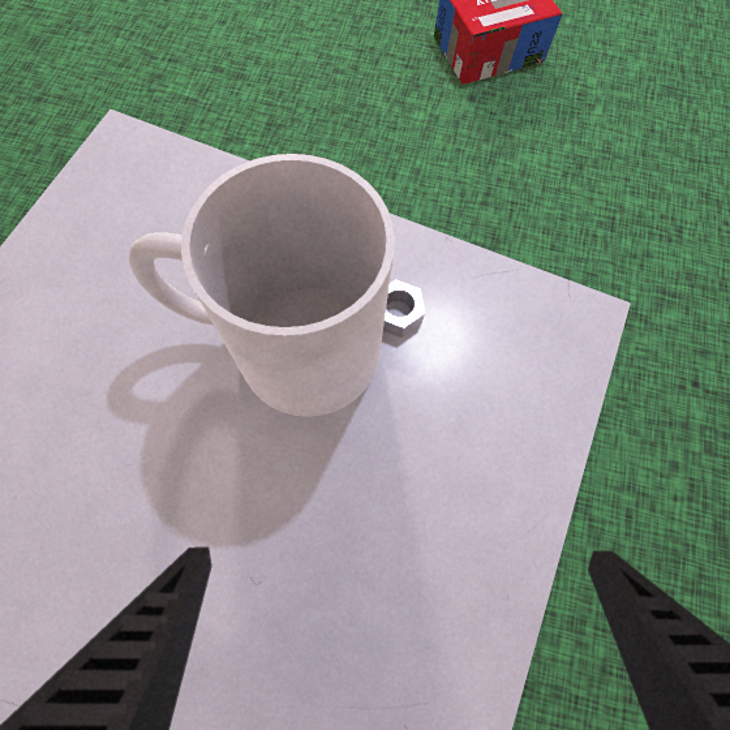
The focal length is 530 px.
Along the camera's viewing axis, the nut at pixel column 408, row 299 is twenty-nine centimetres out.
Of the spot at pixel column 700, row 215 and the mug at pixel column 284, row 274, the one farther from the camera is the spot at pixel column 700, row 215.
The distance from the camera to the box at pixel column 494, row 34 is thirty-three centimetres.
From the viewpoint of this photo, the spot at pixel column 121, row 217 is thirty-two centimetres away.
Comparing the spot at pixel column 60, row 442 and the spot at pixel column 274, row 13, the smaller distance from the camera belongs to the spot at pixel column 60, row 442.
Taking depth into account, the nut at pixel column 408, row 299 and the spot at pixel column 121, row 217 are eighteen centimetres apart.
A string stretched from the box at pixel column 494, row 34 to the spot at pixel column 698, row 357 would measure twenty-three centimetres.
